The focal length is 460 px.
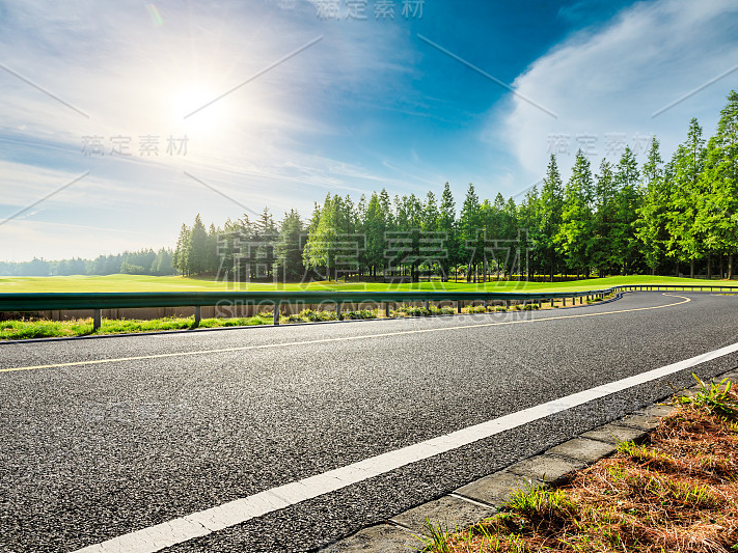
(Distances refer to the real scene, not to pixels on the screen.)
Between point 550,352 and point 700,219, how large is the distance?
57.4 meters

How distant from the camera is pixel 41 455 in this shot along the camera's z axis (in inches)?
107

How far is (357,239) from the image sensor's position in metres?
71.0

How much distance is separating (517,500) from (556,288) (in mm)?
51827

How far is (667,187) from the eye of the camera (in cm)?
6238

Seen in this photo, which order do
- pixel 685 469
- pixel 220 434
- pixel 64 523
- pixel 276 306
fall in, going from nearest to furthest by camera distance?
pixel 64 523, pixel 685 469, pixel 220 434, pixel 276 306

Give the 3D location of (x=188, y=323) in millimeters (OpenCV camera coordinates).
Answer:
(-4151, 1076, 10630)

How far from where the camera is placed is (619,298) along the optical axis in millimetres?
25191

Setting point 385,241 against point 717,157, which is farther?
point 385,241

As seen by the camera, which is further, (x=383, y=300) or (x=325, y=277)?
(x=325, y=277)

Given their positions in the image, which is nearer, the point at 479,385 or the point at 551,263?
the point at 479,385

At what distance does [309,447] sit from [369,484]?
64 centimetres

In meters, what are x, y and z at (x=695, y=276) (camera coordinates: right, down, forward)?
(45.80, 0.01, 64.61)

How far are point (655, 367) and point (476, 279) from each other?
246 ft

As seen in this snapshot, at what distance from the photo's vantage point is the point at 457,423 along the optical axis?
3451 millimetres

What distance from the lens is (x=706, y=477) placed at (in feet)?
7.86

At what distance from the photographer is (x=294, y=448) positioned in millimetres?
2904

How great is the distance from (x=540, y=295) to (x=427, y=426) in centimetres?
1705

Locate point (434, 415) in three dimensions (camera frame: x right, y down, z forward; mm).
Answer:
(516, 1099, 3649)

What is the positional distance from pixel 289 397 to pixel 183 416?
0.90m

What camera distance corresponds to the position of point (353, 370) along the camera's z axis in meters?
5.24

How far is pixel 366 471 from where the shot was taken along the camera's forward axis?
256 centimetres

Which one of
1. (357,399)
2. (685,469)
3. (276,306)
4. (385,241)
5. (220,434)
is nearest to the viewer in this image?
(685,469)
